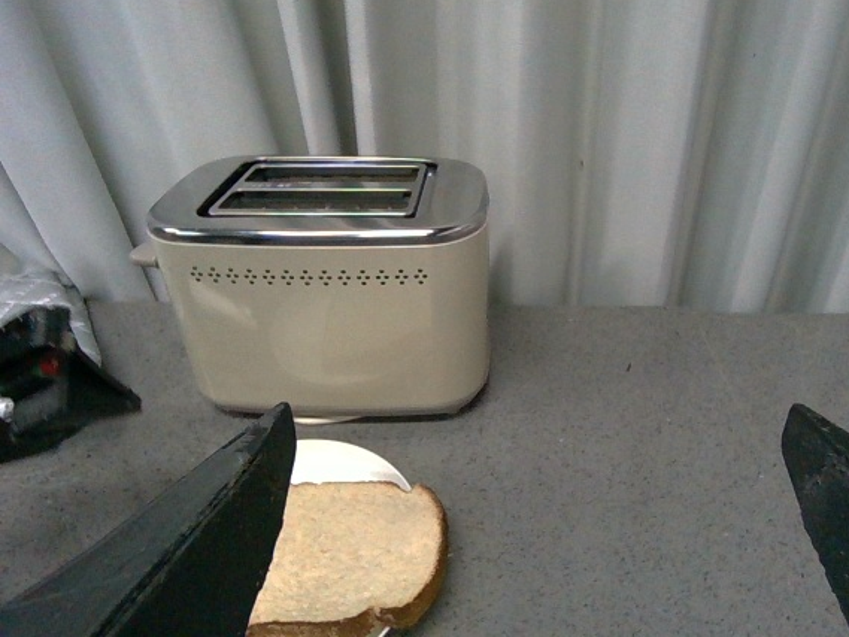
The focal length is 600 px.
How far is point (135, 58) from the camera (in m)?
0.55
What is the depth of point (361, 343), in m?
0.45
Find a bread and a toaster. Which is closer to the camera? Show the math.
Bread: at (360, 558), depth ≈ 36.3 cm
Toaster: at (326, 278), depth ≈ 41.7 cm
Comparison: 36.3 < 41.7
Closer to the camera: bread
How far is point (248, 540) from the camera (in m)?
0.08
